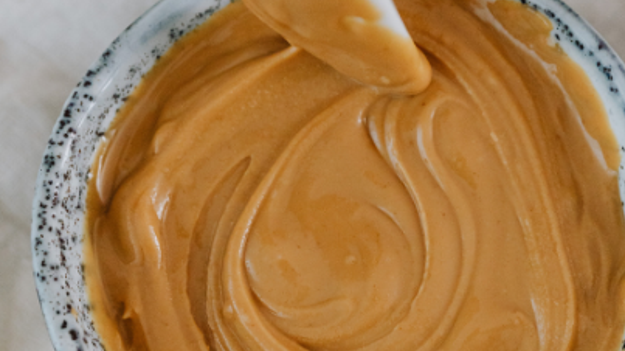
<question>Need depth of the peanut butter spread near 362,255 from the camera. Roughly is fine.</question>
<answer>Somewhere near 25 cm.</answer>
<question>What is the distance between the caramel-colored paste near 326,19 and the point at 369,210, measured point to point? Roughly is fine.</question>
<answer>Just about 4 cm.</answer>
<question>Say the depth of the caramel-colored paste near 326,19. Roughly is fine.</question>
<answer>24 cm.</answer>
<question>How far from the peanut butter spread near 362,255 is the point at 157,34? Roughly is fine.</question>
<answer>My estimate is 5 cm.</answer>
